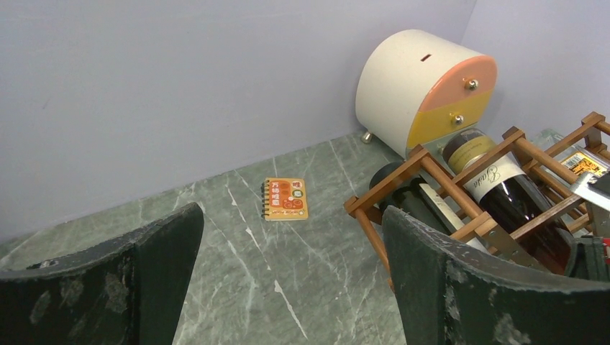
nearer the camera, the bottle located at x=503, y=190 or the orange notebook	the bottle
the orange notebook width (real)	82 mm
